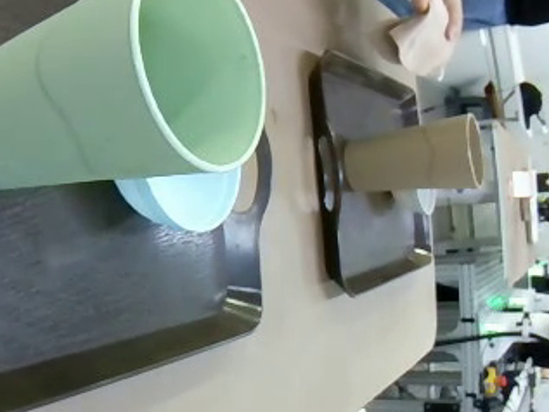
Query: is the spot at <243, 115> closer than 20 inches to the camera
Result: Yes
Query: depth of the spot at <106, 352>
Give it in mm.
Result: I'd estimate 386 millimetres.
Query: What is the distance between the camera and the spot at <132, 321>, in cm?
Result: I'd estimate 41.8 centimetres.
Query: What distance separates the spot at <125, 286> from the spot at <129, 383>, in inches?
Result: About 2.7 inches, straight-line.
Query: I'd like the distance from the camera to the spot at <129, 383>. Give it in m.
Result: It's about 0.413 metres away.
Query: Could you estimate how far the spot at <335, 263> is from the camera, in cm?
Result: Looks like 69.6 centimetres.
